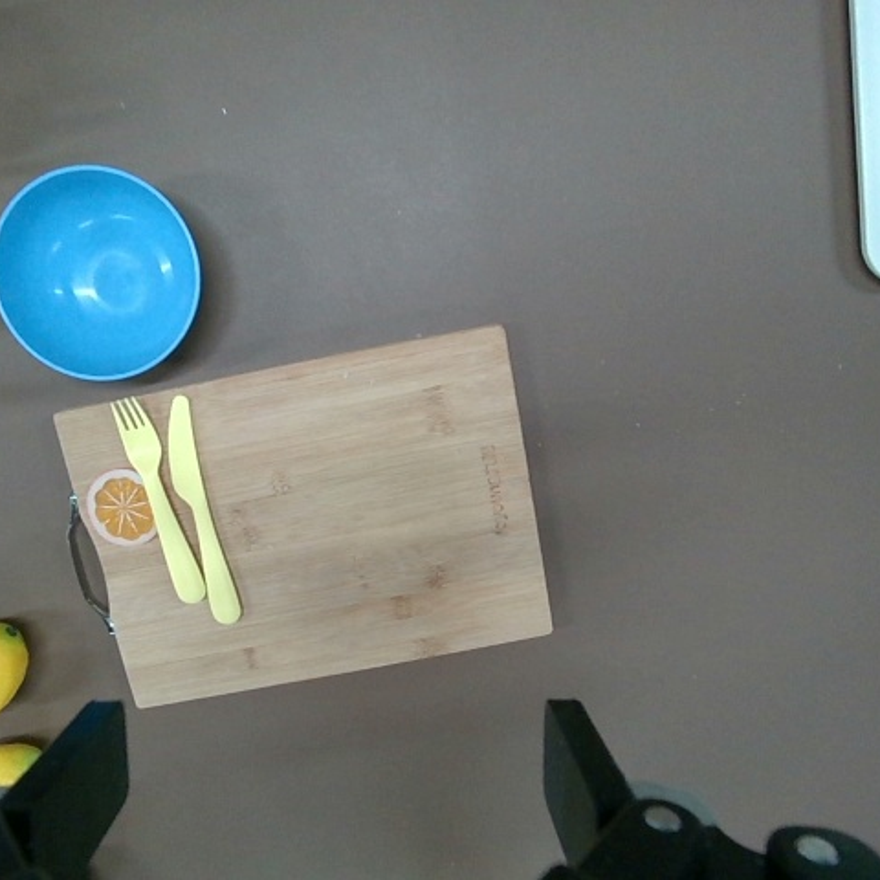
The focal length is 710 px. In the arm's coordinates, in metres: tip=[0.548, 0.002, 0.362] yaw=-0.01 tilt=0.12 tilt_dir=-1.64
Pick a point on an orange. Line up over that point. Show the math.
Orange: at (116, 499)
Spot straight below the gripper: (370, 431)
Error right in the image ≈ -0.187 m
Error up in the image ≈ -0.047 m
Image right, in the arm's axes = (cos(yaw), sin(yaw)) = (cos(-0.01), sin(-0.01)) = (1.000, -0.010)
Image up, in the arm's axes = (-sin(yaw), cos(yaw)) = (0.010, 1.000)
Move = error right × image right + error up × image up = -0.187 × (1.000, -0.010) + (-0.047) × (0.010, 1.000) = (-0.187, -0.045) m
Goal = tip + move = (0.548, 0.002) + (-0.187, -0.045) = (0.361, -0.043) m
Length of the move = √((-0.187)² + (-0.045)²) = 0.192 m
Already lined up (within 0.02 m)? 0.192 ≥ 0.02, so no
